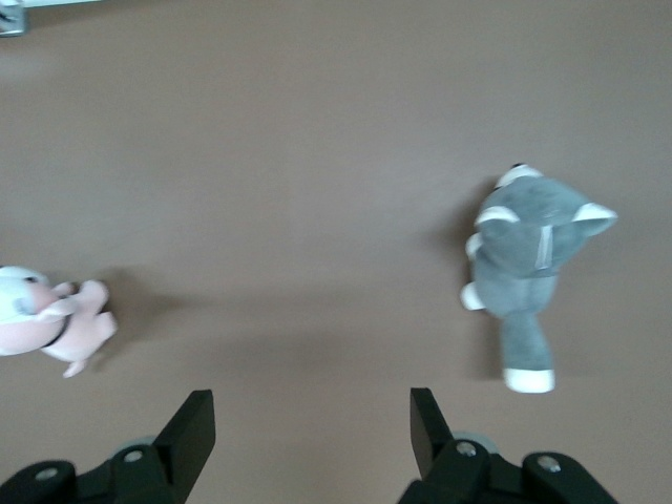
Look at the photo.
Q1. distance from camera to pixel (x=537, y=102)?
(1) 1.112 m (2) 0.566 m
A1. 2

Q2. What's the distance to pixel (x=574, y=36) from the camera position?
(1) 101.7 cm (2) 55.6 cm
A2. 2

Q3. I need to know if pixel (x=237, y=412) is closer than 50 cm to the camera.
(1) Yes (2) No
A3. 2

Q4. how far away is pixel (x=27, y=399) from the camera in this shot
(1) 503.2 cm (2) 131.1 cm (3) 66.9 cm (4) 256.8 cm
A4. 3

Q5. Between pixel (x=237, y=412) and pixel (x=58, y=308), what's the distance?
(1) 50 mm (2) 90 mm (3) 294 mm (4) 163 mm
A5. 3

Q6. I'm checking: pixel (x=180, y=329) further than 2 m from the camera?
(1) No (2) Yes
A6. 1

